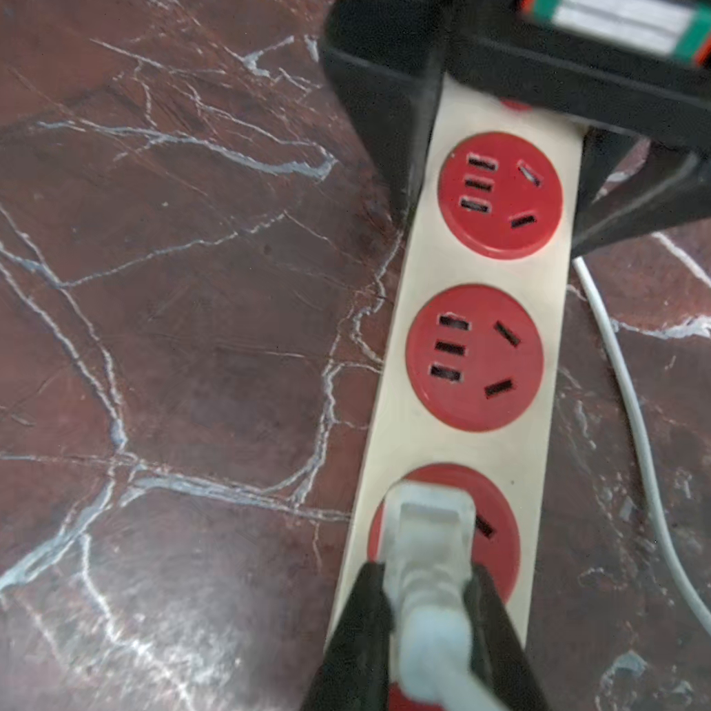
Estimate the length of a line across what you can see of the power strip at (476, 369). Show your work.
Real span ≈ 4.5 cm
Edge pixels: (386, 351), (554, 385)
Span in the image = √((554 - 386)² + (385 - 351)²) = 171 px
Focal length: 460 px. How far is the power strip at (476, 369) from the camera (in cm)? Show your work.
Depth = focal length × real span / span in the image = 460 × 4.5 / 171 = 12.1 cm
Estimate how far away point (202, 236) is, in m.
0.151
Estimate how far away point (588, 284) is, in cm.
16.9
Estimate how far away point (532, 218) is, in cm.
13.4
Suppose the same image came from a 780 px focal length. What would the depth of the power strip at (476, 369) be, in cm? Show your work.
Depth = focal length × real span / span in the image = 780 × 4.5 / 171 = 20.5 cm
